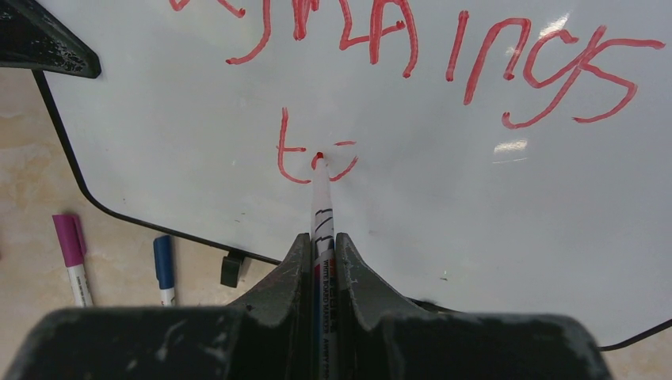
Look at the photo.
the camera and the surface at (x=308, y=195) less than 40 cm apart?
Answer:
Yes
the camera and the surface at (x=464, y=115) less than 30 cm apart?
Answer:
Yes
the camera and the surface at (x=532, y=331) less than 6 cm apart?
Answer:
Yes
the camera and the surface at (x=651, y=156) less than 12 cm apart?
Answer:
No
